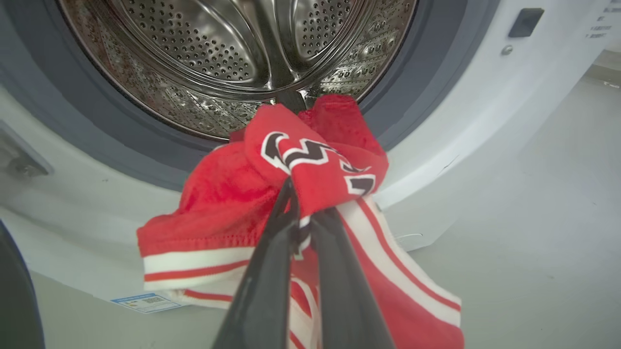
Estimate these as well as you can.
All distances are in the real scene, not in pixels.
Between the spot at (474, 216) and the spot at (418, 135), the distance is 493 millimetres.
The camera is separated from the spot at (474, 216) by 613 millimetres.
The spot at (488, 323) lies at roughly 449 millimetres from the camera.
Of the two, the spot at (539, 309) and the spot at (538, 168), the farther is the spot at (538, 168).
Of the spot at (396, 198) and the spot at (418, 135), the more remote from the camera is the spot at (396, 198).
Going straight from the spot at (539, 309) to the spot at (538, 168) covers 452 millimetres.
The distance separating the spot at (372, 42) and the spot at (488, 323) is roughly 604 millimetres.
